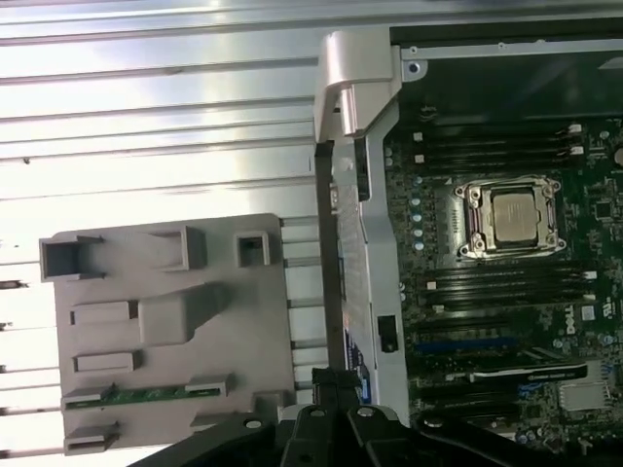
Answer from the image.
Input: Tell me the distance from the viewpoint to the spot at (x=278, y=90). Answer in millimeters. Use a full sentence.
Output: The distance between the lens and the spot at (x=278, y=90) is 378 mm.
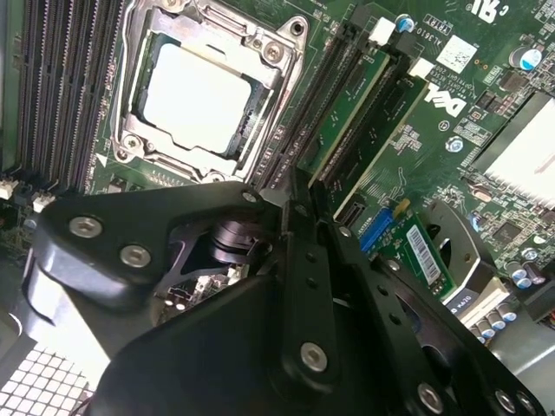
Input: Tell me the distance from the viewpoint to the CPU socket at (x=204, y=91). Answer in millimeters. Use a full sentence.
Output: The distance between the lens and the CPU socket at (x=204, y=91) is 156 mm.
